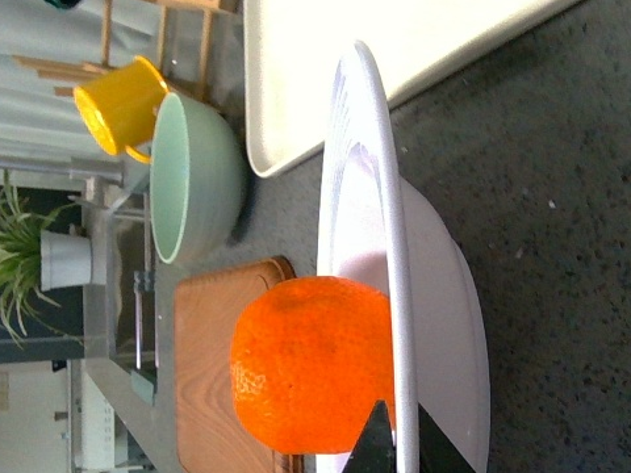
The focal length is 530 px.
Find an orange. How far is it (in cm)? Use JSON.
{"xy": [310, 344], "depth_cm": 15.9}
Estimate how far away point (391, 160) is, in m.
0.088
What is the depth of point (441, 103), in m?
0.221
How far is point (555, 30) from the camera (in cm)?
17.1
